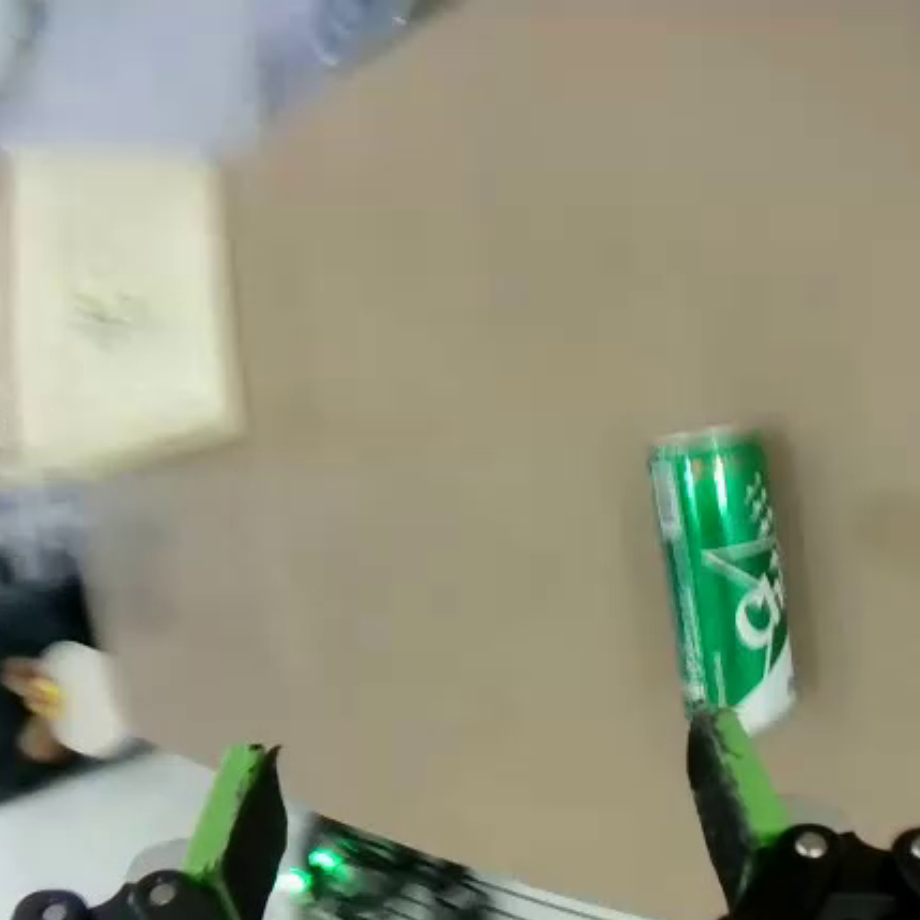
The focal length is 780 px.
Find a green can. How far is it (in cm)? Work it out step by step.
Location: (713, 487)
Edge pixels: (703, 428), (748, 730)
Size in the image = √((748 - 703)² + (730 - 428)²) = 305 px
Actual size ≈ 13.2 cm
Depth = focal length × actual size / size in the image = 780 × 13.2 / 305 = 33.8 cm
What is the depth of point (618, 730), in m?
0.42
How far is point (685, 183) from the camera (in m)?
0.34
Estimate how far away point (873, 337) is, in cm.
29.8
